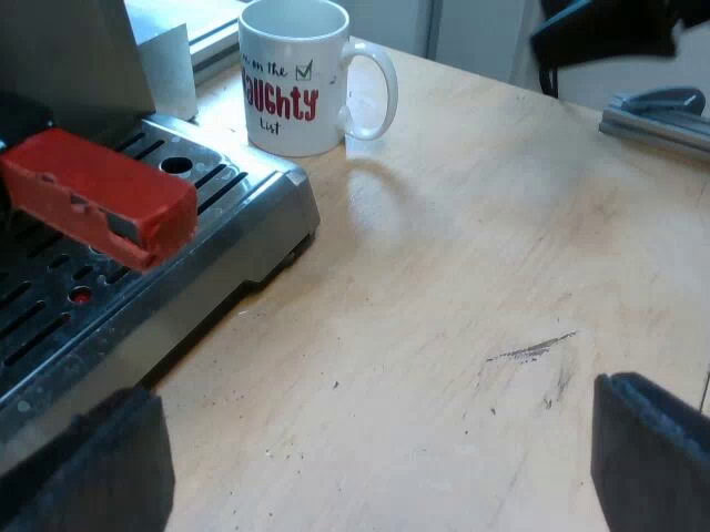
Looking through the camera, the pale wooden tabletop at x=466, y=333 is about 404 mm away.
Comparing the point at x=44, y=462 with the point at x=665, y=222, the object at greater depth is the point at x=665, y=222.
From the camera's viewpoint, the closer of the point at x=231, y=372 and the point at x=535, y=101 is the point at x=231, y=372.
